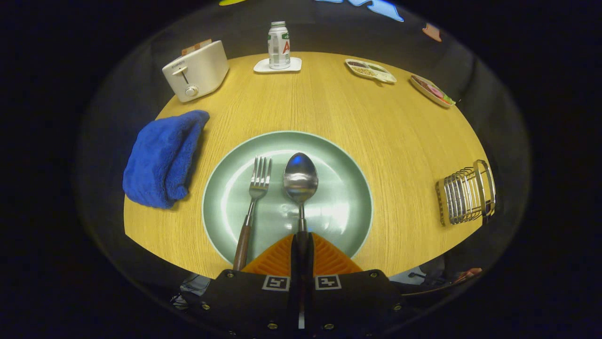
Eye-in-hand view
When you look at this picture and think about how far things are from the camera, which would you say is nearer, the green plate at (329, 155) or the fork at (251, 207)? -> the fork
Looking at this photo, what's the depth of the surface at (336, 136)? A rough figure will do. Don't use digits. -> two hundred forty-three millimetres
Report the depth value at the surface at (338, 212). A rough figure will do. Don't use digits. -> one hundred eighty-one millimetres
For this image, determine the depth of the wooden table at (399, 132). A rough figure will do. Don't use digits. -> two hundred fifty-six millimetres
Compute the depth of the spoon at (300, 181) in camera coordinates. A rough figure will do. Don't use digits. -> one hundred sixty-eight millimetres
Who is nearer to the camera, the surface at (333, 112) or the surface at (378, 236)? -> the surface at (378, 236)
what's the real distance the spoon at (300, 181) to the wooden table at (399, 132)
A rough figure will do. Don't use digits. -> two hundred forty millimetres
